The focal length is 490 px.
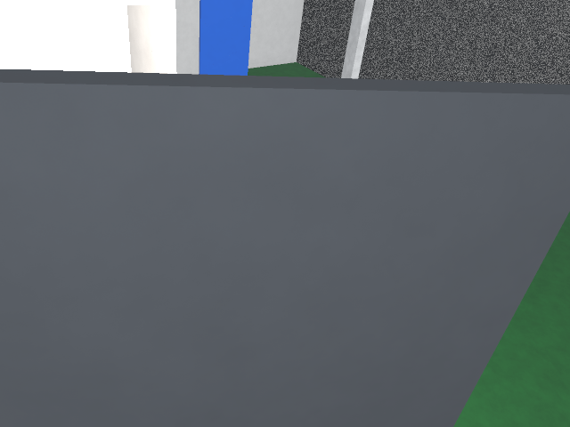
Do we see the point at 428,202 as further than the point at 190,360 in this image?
No

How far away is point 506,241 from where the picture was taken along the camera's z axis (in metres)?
0.418

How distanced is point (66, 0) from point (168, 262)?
0.453m

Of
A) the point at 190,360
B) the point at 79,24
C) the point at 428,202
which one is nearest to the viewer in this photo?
the point at 428,202

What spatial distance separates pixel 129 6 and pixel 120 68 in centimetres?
10.8

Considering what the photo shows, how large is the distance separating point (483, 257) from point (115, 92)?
0.323m

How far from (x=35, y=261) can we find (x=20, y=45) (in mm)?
585

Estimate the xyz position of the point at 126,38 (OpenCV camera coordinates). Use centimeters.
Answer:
(-27.5, -30.2, 84.9)

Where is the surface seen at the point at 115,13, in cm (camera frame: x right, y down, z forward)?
(-28.2, -33.2, 81.7)

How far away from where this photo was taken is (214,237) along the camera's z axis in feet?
1.127

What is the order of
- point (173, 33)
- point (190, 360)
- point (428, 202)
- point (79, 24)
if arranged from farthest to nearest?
point (79, 24), point (173, 33), point (190, 360), point (428, 202)

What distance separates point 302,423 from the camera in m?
0.512

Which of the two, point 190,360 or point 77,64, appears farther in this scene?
point 77,64

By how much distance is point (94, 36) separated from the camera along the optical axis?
81.8 centimetres

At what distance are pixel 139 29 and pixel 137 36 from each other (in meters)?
0.017

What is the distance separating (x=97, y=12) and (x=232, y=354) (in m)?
0.643

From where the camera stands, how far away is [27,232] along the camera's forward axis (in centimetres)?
30.7

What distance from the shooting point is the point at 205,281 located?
0.365m

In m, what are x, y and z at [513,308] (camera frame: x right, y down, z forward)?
(0.223, 0.092, 0.479)

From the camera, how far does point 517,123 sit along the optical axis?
347 mm

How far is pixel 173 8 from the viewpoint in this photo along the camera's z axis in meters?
0.703

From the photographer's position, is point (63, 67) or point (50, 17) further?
point (63, 67)

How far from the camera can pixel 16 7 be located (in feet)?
1.950
